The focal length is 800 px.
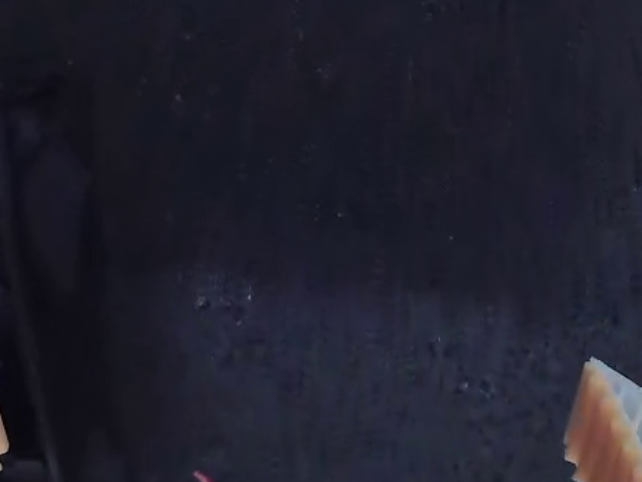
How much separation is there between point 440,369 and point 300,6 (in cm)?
6.5

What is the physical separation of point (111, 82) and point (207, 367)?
51mm

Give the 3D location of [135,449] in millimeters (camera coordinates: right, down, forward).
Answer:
(-35, 39, 142)

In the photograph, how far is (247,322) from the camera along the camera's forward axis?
13.1 cm

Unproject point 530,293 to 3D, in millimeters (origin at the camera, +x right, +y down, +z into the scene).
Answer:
(35, 9, 127)

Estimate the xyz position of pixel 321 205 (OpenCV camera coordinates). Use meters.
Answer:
(0.000, -0.005, 0.123)

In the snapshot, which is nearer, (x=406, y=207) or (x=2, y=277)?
(x=2, y=277)

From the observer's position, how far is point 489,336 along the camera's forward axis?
130 mm

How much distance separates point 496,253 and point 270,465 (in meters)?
0.06

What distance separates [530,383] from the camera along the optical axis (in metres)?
0.13

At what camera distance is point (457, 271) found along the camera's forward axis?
0.415 feet

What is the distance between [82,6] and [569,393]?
0.11 m

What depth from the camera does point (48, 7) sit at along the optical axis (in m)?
0.11

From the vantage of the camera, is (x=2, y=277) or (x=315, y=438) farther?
(x=315, y=438)

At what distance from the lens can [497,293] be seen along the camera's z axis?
127 mm

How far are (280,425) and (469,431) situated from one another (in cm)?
3.4

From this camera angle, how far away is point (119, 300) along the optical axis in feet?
0.43

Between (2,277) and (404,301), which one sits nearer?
(2,277)

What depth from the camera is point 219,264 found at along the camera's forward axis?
12.8cm

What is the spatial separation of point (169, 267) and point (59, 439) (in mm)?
34

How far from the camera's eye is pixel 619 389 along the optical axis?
0.12 meters
